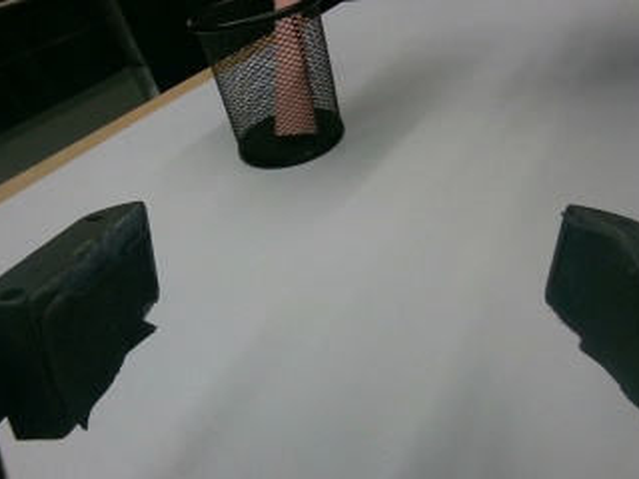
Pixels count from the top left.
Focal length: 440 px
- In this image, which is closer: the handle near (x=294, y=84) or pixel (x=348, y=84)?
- The handle near (x=294, y=84).
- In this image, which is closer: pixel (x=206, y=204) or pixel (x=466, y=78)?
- Pixel (x=206, y=204).
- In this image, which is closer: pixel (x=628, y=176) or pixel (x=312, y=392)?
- Pixel (x=312, y=392).
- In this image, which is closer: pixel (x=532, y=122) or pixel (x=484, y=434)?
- Pixel (x=484, y=434).
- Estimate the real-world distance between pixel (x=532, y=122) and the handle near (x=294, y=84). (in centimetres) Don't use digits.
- Sixteen centimetres.
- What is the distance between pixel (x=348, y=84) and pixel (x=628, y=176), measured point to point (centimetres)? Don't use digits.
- Twenty-five centimetres.
